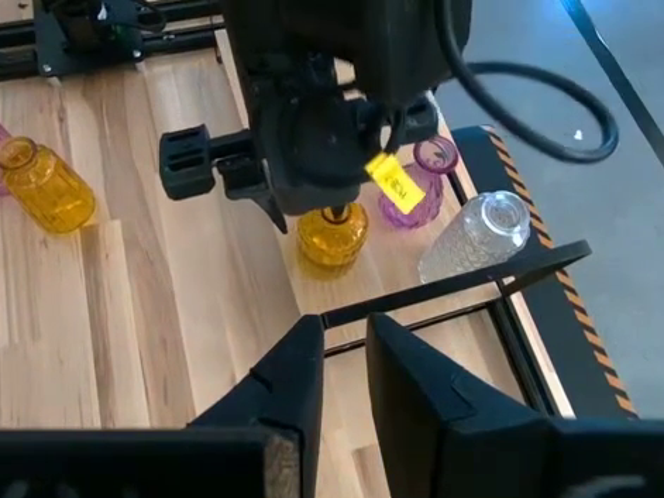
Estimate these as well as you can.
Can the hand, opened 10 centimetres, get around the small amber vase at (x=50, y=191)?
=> yes
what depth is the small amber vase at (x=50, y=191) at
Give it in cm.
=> Roughly 43.7 centimetres.
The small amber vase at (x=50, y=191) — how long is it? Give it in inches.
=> It comes to about 4.3 inches.
